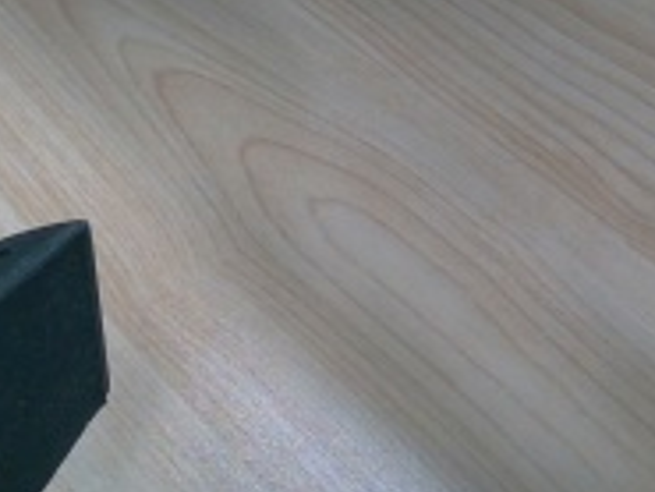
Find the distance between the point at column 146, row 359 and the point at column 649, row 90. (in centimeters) 18 centimeters
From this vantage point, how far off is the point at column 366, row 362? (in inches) 7 inches
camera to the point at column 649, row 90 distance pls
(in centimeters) 25 centimeters
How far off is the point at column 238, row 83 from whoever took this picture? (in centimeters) 23 centimeters
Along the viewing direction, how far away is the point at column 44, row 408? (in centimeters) 8 centimeters
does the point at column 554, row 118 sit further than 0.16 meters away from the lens yes
